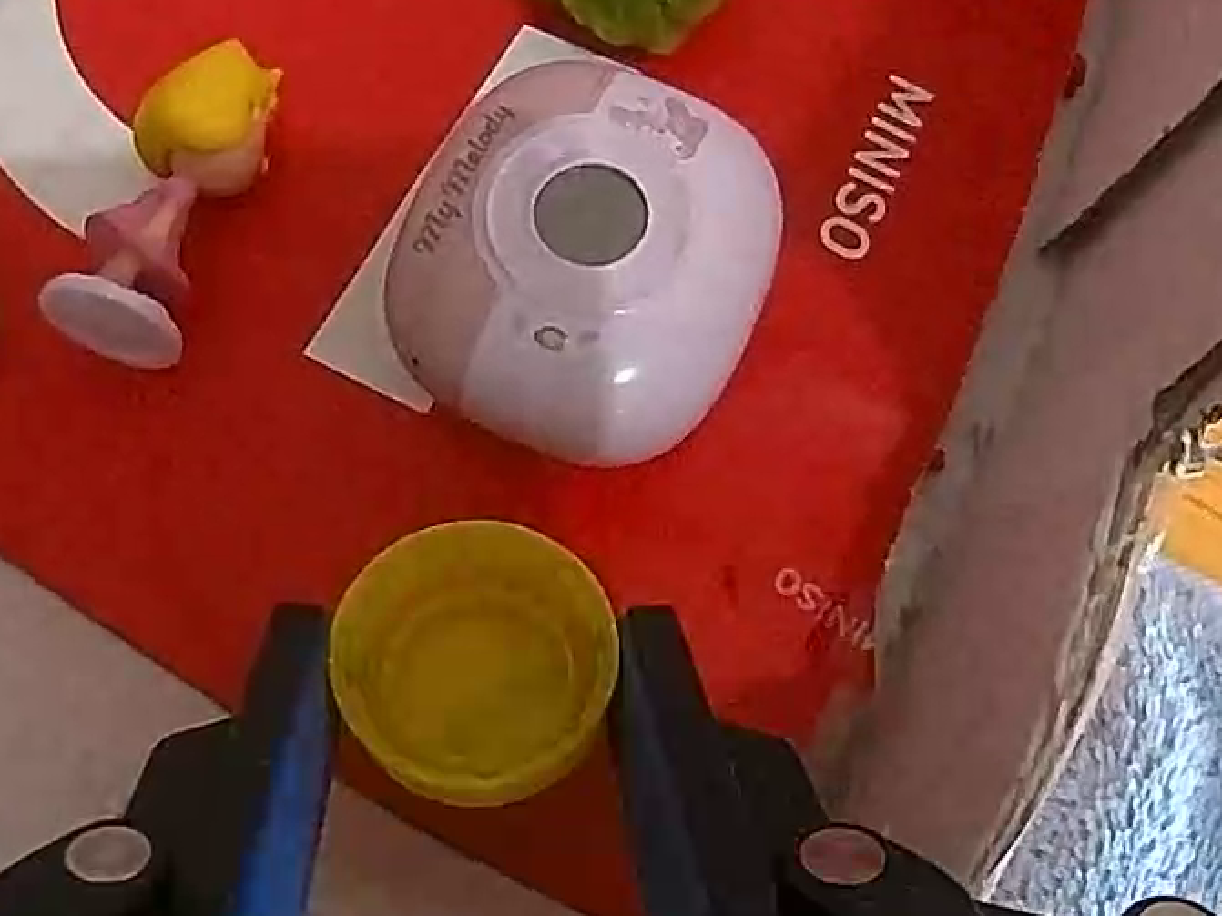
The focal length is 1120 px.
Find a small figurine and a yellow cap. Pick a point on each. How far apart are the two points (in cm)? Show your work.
Small figurine: at (204, 117), depth: about 15.1 cm
Yellow cap: at (478, 636), depth: about 11.7 cm
Offset in the image plane: about 7.5 cm
Depth offset = 15.1 - 11.7 = 3.4 cm
Straight-line distance = sqrt(offset in the image plane^2 + depth offset^2) = sqrt(7.5^2 + 3.4^2) = 8.2 cm
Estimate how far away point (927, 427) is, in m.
0.147
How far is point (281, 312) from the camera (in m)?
0.160
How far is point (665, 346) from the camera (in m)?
0.134
